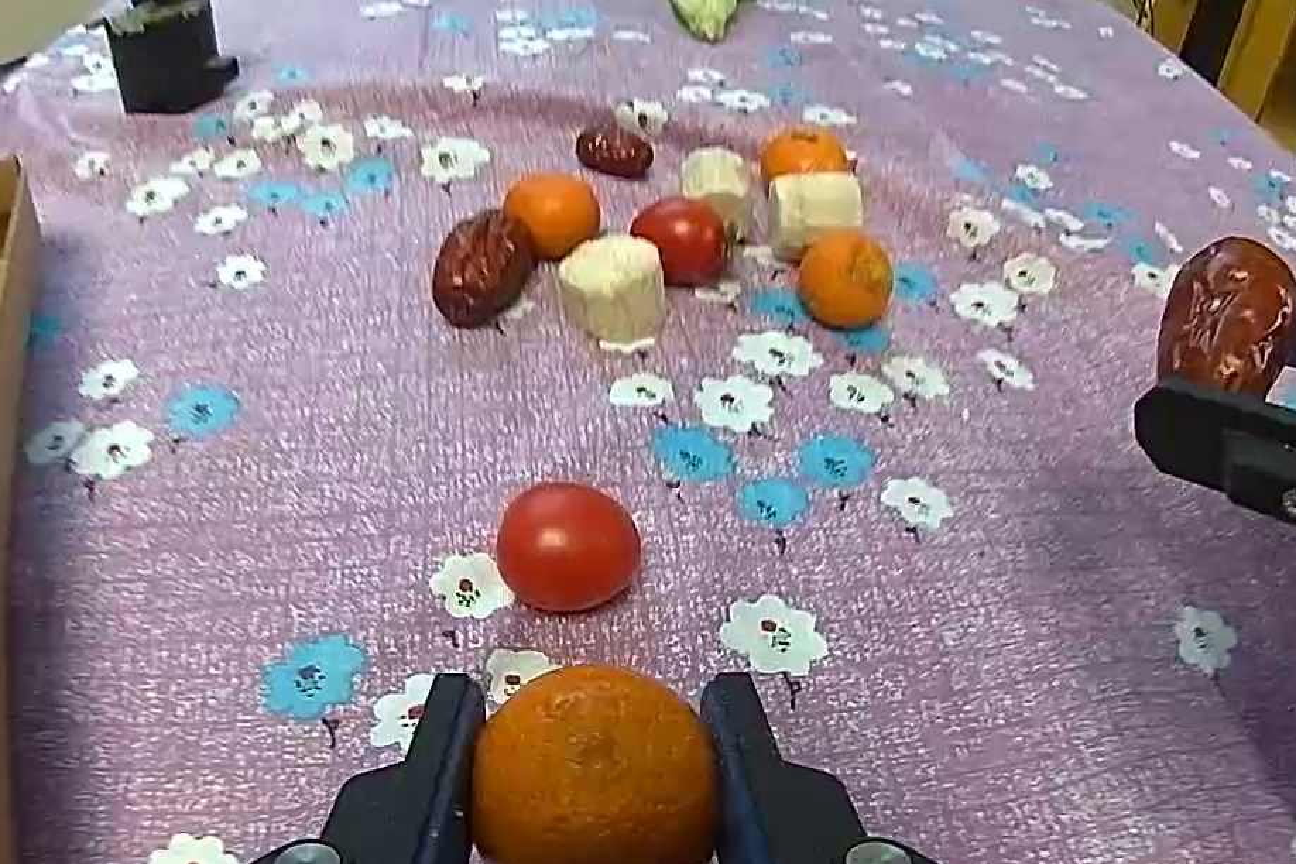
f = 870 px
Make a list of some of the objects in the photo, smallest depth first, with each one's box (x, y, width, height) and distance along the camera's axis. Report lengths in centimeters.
1. red tomato: [496, 481, 145, 132], 19.0 cm
2. white banana piece: [558, 234, 107, 110], 25.8 cm
3. red tomato: [630, 198, 98, 89], 27.8 cm
4. white banana piece: [769, 172, 94, 85], 28.2 cm
5. white banana piece: [680, 147, 74, 94], 29.7 cm

